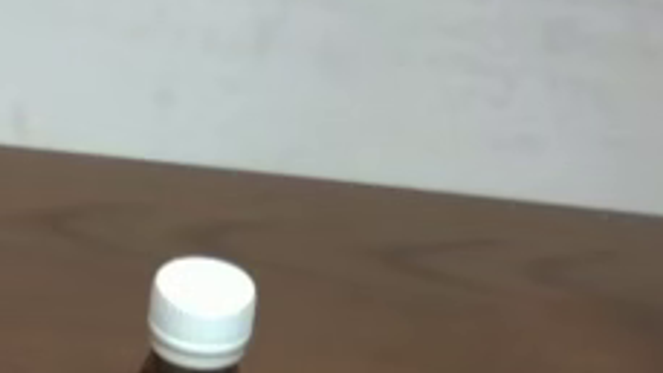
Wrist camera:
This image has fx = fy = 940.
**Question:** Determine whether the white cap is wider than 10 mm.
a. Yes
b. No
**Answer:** a.

